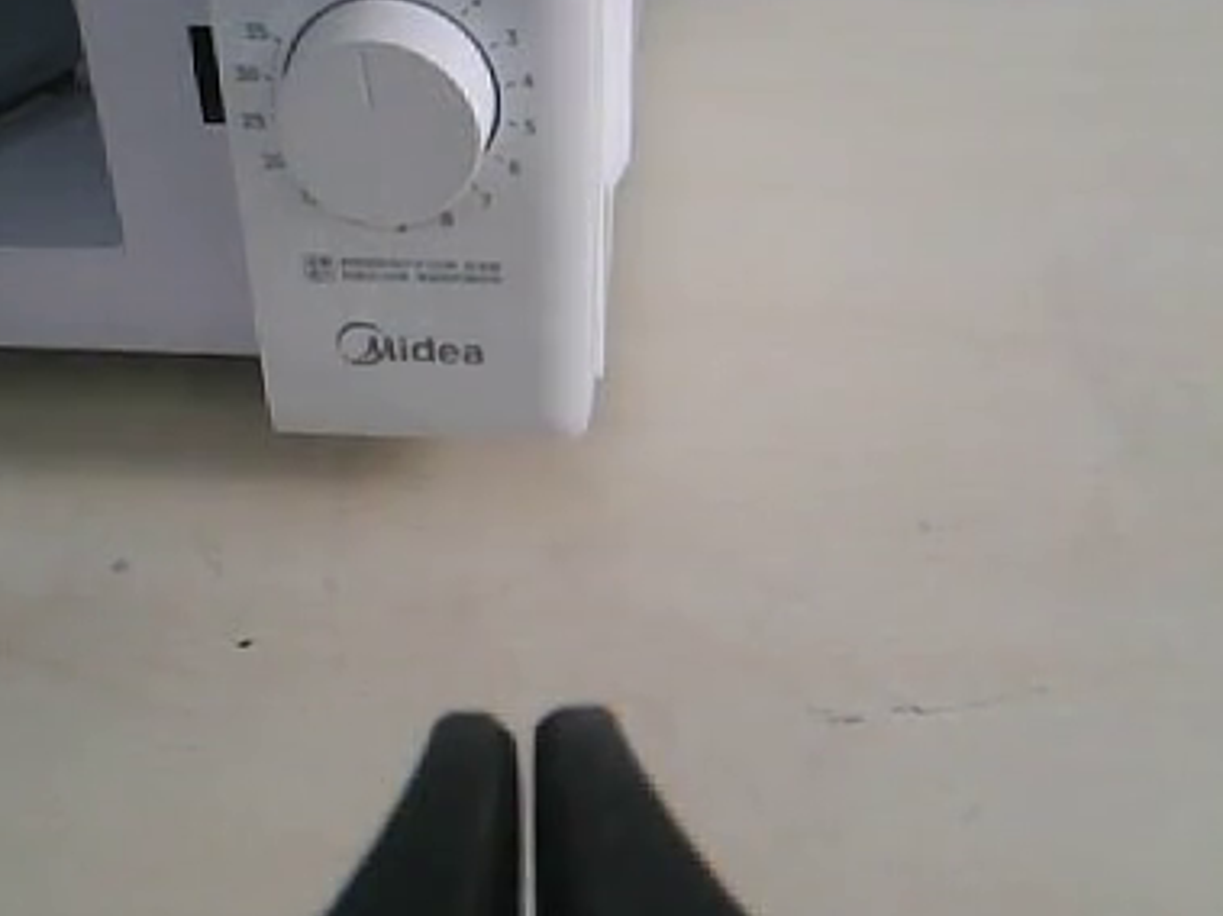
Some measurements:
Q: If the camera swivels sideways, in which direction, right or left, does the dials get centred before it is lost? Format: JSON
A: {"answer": "left"}
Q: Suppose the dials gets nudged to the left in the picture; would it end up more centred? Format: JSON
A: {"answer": "no"}
